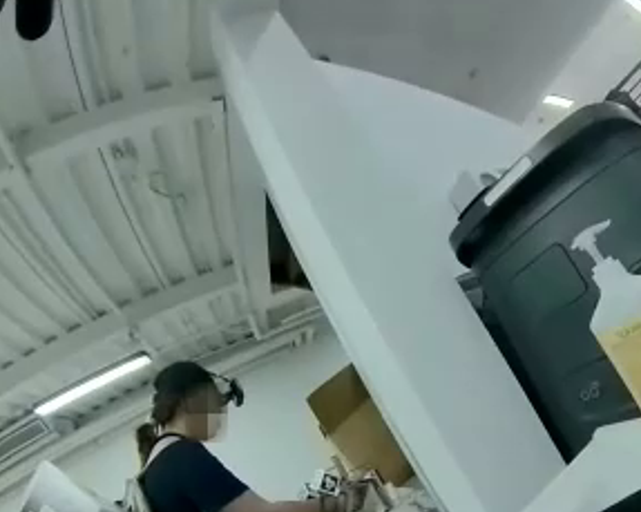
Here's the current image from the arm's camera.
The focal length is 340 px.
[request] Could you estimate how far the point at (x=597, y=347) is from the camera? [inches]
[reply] 19.2 inches
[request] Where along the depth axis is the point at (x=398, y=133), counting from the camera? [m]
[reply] 2.496 metres
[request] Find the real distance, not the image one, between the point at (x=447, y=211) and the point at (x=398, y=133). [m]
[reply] 0.779 metres
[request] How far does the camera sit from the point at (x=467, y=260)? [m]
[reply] 0.782 metres
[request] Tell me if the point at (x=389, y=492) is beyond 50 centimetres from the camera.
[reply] Yes
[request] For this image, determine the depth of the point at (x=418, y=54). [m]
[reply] 3.911 metres
